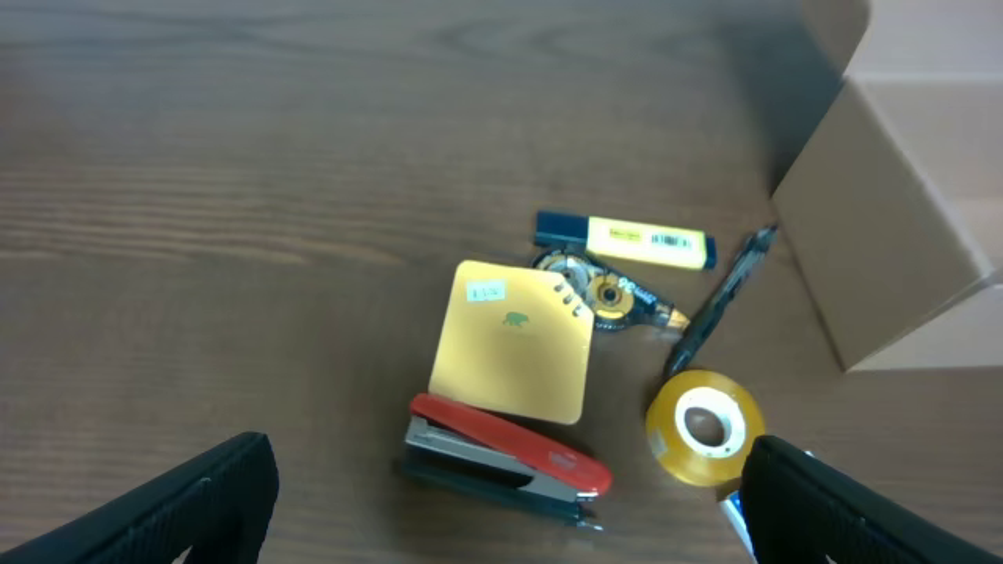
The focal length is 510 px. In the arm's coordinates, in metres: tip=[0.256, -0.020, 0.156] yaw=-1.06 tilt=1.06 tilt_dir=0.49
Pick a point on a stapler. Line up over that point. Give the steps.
Stapler: at (481, 456)
Going straight down, the gripper lands at: (486, 560)
Offset right in the picture ~ -0.004 m
Offset up in the picture ~ 0.042 m
Picture right, in the arm's axes = (cos(yaw), sin(yaw)) = (cos(-1.06), sin(-1.06)) = (0.489, -0.872)
Picture up, in the arm's axes = (-sin(yaw), cos(yaw)) = (0.872, 0.489)
Move = offset right * picture right + offset up * picture up = -0.004 * (0.489, -0.872) + 0.042 * (0.872, 0.489) = (0.035, 0.024) m
Target = tip + move = (0.256, -0.020) + (0.035, 0.024) = (0.291, 0.004) m
Length of the move = sqrt(0.035**2 + 0.024**2) = 0.042 m
Lined up before moving (within 0.02 m)? 0.042 >= 0.02, so no
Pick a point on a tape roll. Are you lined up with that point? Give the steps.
Tape roll: at (701, 400)
Going straight down, the gripper lands at: (486, 560)
Offset right in the picture ~ 0.108 m
Offset up in the picture ~ 0.072 m
Picture right, in the arm's axes = (cos(yaw), sin(yaw)) = (cos(-1.06), sin(-1.06)) = (0.489, -0.872)
Picture up, in the arm's axes = (-sin(yaw), cos(yaw)) = (0.872, 0.489)
Move = offset right * picture right + offset up * picture up = 0.108 * (0.489, -0.872) + 0.072 * (0.872, 0.489) = (0.116, -0.059) m
Target = tip + move = (0.256, -0.020) + (0.116, -0.059) = (0.372, -0.079) m
Length of the move = sqrt(0.116**2 + (-0.059)**2) = 0.130 m
Lined up (within 0.02 m)? 0.130 >= 0.02, so no
